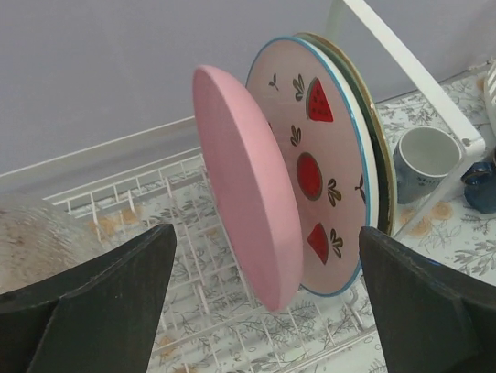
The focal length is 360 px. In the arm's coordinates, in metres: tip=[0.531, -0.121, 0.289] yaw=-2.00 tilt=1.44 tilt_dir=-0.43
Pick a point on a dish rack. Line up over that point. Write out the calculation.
Dish rack: at (232, 351)
Going straight down, the gripper lands at: (258, 342)
Gap right in the image ≈ -0.026 m
Gap up in the image ≈ -0.010 m
Image right, in the arm's axes = (cos(yaw), sin(yaw)) = (cos(-2.00), sin(-2.00)) = (-0.416, -0.909)
Image up, in the arm's axes = (-sin(yaw), cos(yaw)) = (0.909, -0.416)
Move = gap right × image right + gap up × image up = -0.026 × (-0.416, -0.909) + (-0.010) × (0.909, -0.416) = (0.002, 0.028) m
Goal = tip + move = (0.531, -0.121) + (0.002, 0.028) = (0.533, -0.093) m
Length of the move = √(0.002² + 0.028²) = 0.028 m
Already lined up (within 0.02 m)? 0.028 ≥ 0.02, so no
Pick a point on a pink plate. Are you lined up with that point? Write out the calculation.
Pink plate: at (246, 169)
Going straight down, the gripper lands at: (258, 342)
Gap right in the image ≈ -0.011 m
Gap up in the image ≈ 0.055 m
Image right, in the arm's axes = (cos(yaw), sin(yaw)) = (cos(-2.00), sin(-2.00)) = (-0.416, -0.909)
Image up, in the arm's axes = (-sin(yaw), cos(yaw)) = (0.909, -0.416)
Move = gap right × image right + gap up × image up = -0.011 × (-0.416, -0.909) + 0.055 × (0.909, -0.416) = (0.055, -0.013) m
Goal = tip + move = (0.531, -0.121) + (0.055, -0.013) = (0.586, -0.134) m
Length of the move = √(0.055² + (-0.013)²) = 0.057 m
Lined up (within 0.02 m)? 0.057 ≥ 0.02, so no
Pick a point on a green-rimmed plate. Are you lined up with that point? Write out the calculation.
Green-rimmed plate: at (387, 178)
Going straight down, the gripper lands at: (258, 342)
Gap right in the image ≈ 0.070 m
Gap up in the image ≈ 0.052 m
Image right, in the arm's axes = (cos(yaw), sin(yaw)) = (cos(-2.00), sin(-2.00)) = (-0.416, -0.909)
Image up, in the arm's axes = (-sin(yaw), cos(yaw)) = (0.909, -0.416)
Move = gap right × image right + gap up × image up = 0.070 × (-0.416, -0.909) + 0.052 × (0.909, -0.416) = (0.018, -0.085) m
Goal = tip + move = (0.531, -0.121) + (0.018, -0.085) = (0.549, -0.206) m
Length of the move = √(0.018² + (-0.085)²) = 0.087 m
Lined up (within 0.02 m)? 0.087 ≥ 0.02, so no
